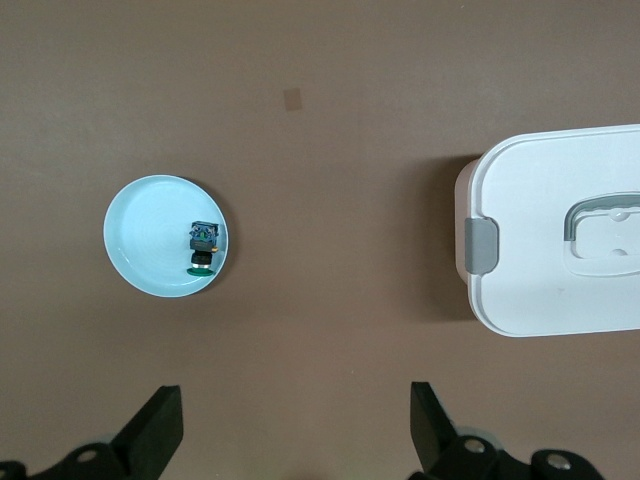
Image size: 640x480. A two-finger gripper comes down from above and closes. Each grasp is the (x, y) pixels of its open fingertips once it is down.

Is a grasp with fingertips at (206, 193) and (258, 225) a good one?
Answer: No

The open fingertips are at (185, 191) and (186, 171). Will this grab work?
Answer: Yes

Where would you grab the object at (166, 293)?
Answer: [[184, 230], [236, 261]]

